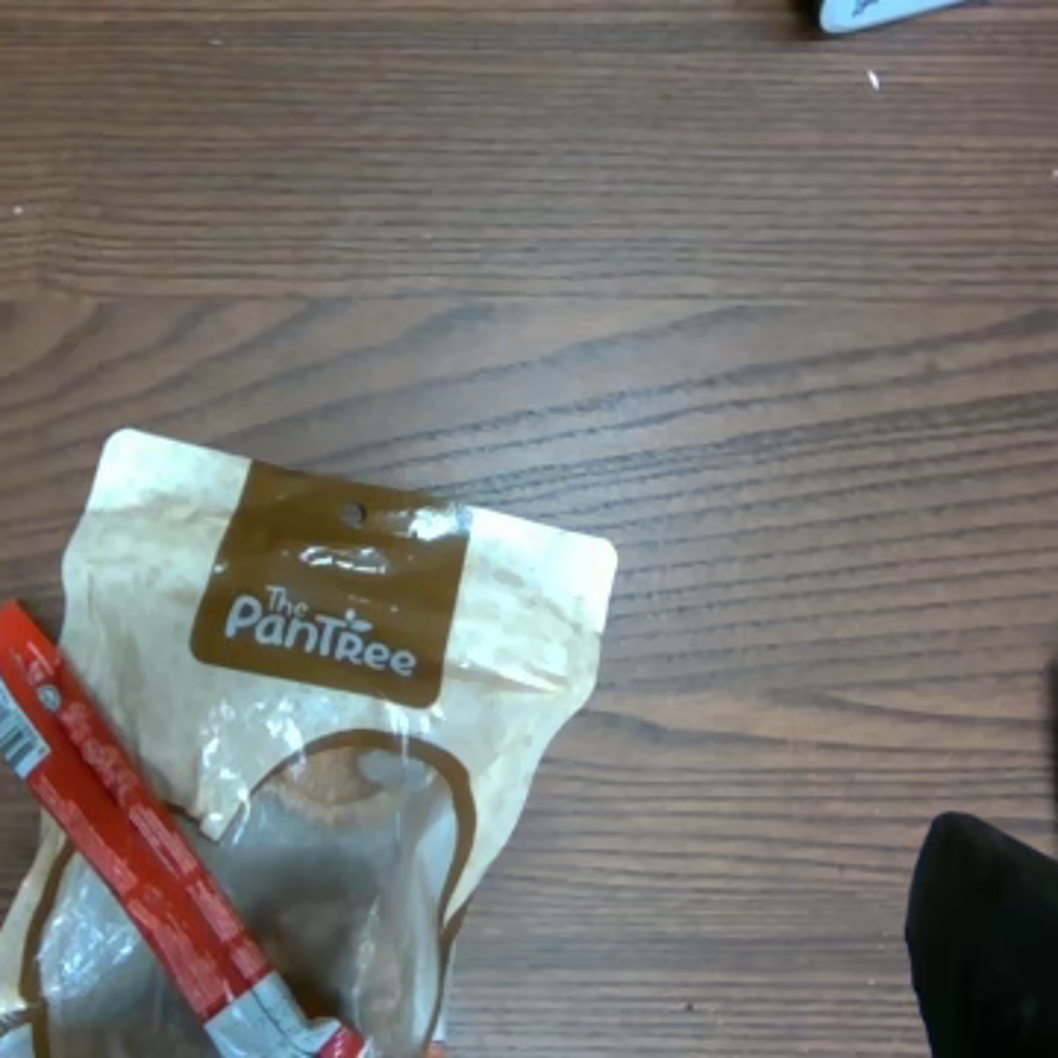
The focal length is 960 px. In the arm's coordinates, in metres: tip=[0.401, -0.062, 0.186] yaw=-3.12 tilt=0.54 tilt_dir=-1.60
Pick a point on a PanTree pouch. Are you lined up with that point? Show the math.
PanTree pouch: at (330, 642)
Going straight down, the gripper lands at: (367, 710)
Error right in the picture: about -0.010 m
Error up in the picture: about 0.018 m
Picture right, in the arm's axes = (cos(yaw), sin(yaw)) = (cos(-3.12), sin(-3.12)) = (-1.000, -0.022)
Picture up, in the arm's axes = (-sin(yaw), cos(yaw)) = (0.022, -1.000)
Move = error right * picture right + error up * picture up = -0.010 * (-1.000, -0.022) + 0.018 * (0.022, -1.000) = (0.010, -0.018) m
Goal = tip + move = (0.401, -0.062) + (0.010, -0.018) = (0.411, -0.080) m
Length of the move = sqrt(0.010^2 + (-0.018)^2) = 0.021 m
Lined up (within 0.02 m)? 0.021 >= 0.02, so no
